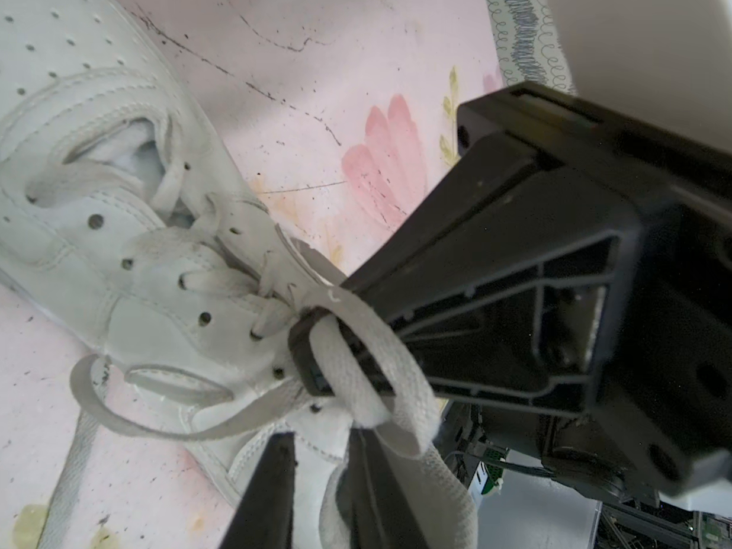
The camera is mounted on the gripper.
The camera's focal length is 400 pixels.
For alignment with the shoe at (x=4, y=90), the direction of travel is left.
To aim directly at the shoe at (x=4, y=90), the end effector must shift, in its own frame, up.
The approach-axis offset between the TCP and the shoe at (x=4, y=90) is 4.4 cm.
